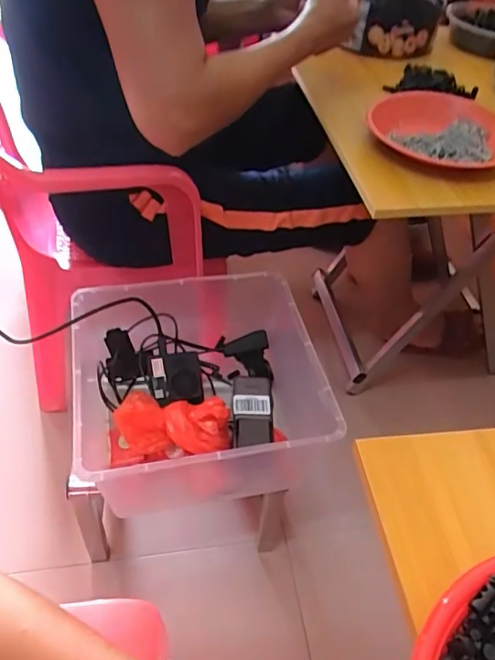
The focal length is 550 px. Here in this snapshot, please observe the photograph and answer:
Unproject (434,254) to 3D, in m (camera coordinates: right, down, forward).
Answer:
(0.485, -0.196, 1.425)

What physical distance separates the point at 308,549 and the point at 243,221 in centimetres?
54.5

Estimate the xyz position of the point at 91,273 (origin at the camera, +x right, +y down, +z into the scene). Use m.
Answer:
(-0.239, -0.086, 0.853)

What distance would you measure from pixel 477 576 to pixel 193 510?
0.617m

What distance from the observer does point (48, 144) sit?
745 mm

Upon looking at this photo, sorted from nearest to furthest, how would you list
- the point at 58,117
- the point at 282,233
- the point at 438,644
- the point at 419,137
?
the point at 438,644, the point at 58,117, the point at 419,137, the point at 282,233

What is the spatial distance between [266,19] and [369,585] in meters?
0.946

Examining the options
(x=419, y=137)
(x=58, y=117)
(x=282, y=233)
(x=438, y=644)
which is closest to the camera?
(x=438, y=644)

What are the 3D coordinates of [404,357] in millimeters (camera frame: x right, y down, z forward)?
(351, 62, 1215)

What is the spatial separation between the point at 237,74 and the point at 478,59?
2.059ft

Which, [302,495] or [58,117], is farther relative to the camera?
[302,495]

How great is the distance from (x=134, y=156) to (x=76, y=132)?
2.90 inches

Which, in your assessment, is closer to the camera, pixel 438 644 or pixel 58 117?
pixel 438 644

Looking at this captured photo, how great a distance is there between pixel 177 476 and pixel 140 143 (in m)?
0.405

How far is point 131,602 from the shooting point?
0.341 metres

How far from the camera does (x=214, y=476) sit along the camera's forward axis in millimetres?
688

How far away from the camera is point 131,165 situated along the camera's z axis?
723mm

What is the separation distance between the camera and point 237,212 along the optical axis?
0.825 meters

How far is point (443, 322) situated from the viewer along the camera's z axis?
123.1 cm

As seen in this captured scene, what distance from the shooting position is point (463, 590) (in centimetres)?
33.2

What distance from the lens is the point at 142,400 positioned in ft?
2.330

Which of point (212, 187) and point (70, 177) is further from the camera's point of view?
point (212, 187)

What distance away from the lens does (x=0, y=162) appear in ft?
2.135
